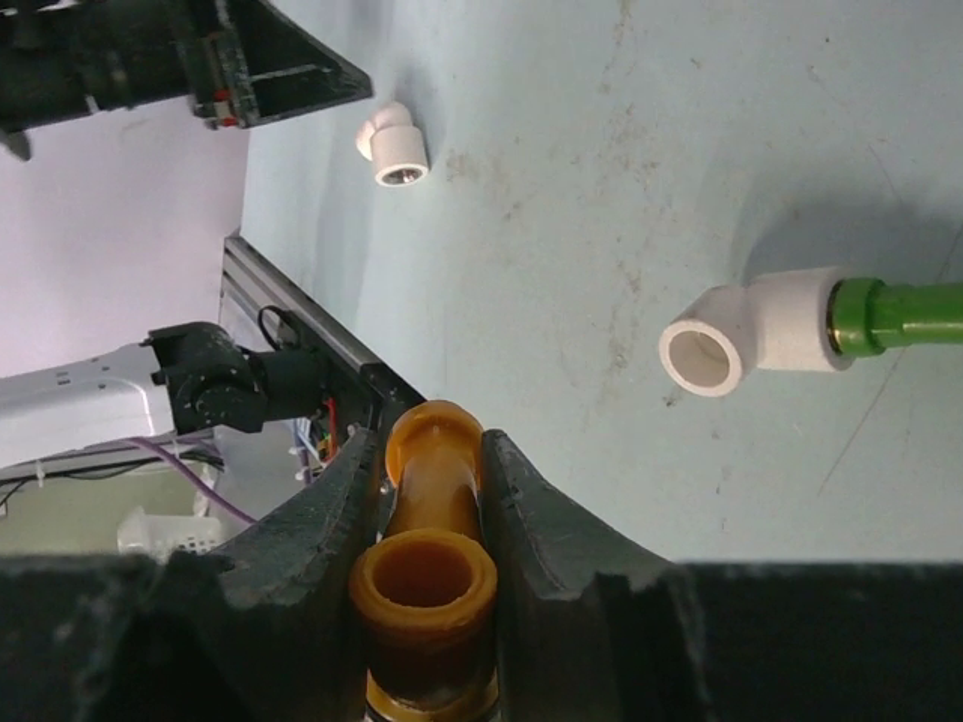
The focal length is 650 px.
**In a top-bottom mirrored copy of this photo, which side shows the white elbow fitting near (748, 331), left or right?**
Right

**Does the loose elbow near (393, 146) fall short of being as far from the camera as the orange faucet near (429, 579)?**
No

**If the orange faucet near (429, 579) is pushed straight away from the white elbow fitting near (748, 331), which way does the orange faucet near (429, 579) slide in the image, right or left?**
Left

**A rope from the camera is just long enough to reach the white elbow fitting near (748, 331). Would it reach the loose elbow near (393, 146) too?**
No

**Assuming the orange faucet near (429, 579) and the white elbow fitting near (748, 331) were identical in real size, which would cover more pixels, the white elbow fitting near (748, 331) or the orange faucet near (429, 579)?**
The orange faucet

